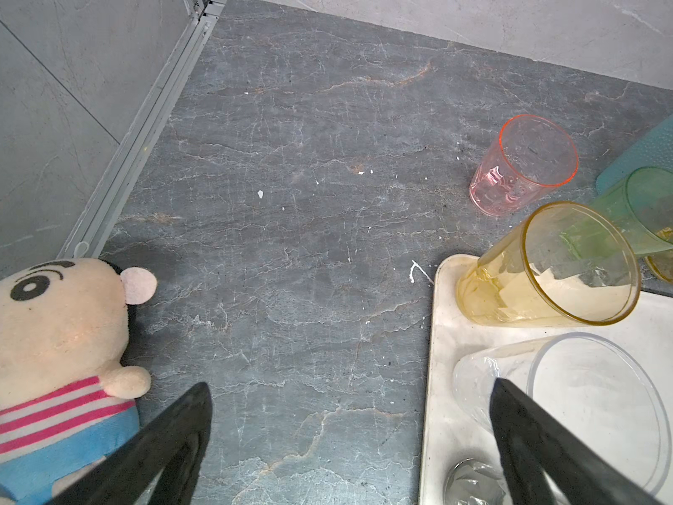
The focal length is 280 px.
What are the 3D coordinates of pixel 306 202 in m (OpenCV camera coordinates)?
(-0.036, -0.059, 0.349)

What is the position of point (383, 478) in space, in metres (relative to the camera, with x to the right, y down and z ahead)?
(0.044, 0.194, 0.266)

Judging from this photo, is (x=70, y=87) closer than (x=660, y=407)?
No

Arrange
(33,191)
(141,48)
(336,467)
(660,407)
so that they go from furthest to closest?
(141,48) → (33,191) → (336,467) → (660,407)

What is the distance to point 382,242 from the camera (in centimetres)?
33.5

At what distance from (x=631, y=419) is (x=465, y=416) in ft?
0.462

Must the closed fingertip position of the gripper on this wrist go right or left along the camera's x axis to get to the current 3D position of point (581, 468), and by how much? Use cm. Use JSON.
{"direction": "right", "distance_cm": 4.7}

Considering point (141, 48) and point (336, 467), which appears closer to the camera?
point (336, 467)

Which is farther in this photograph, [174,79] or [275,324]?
[174,79]

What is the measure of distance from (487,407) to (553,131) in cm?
27.2

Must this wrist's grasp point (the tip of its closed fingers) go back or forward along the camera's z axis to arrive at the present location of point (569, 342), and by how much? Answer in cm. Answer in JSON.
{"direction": "forward", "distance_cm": 7.1}

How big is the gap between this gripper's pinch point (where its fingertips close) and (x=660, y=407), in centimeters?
19.9

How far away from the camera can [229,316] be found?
0.307 m

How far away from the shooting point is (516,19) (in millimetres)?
413

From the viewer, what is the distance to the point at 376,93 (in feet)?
1.326

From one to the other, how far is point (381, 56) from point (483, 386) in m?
0.440

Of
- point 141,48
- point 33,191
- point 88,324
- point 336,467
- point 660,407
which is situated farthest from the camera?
point 141,48

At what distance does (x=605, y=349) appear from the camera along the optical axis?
16.8 cm

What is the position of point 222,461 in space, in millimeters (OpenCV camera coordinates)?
(-102, 177, 269)

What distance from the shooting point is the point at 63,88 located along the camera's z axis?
1.084ft

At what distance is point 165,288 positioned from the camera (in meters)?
0.314

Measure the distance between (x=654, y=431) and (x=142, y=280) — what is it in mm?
381

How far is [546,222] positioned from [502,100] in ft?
0.972

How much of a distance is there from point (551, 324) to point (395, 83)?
36.3 centimetres

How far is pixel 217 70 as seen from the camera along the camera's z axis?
408 mm

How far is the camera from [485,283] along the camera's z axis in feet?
0.790

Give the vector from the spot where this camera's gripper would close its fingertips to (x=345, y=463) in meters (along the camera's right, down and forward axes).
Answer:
(0.003, 0.136, 0.172)
